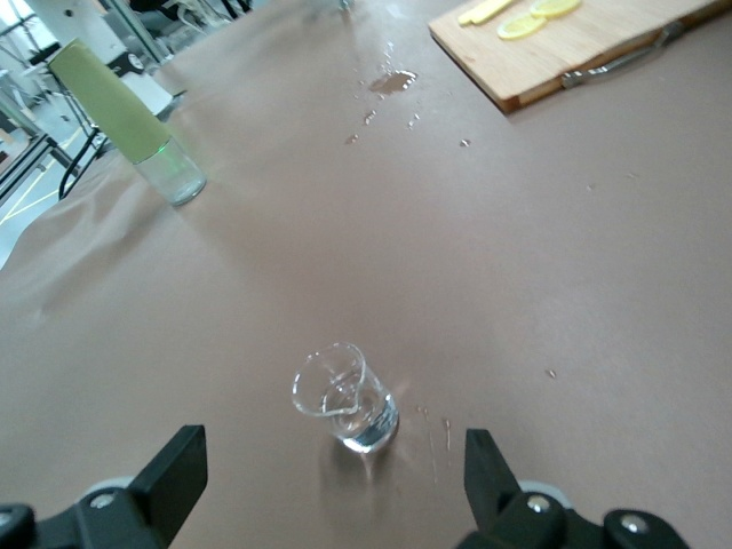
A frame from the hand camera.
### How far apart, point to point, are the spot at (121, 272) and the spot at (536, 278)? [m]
I'd say 0.545m.

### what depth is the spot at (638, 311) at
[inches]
The depth is 10.5in.

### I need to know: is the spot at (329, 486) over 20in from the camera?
No.

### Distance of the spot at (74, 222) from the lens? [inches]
32.8in, roughly.

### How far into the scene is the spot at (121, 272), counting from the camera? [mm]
606mm, roughly.

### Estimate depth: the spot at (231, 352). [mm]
It's roughly 399mm from the lens.

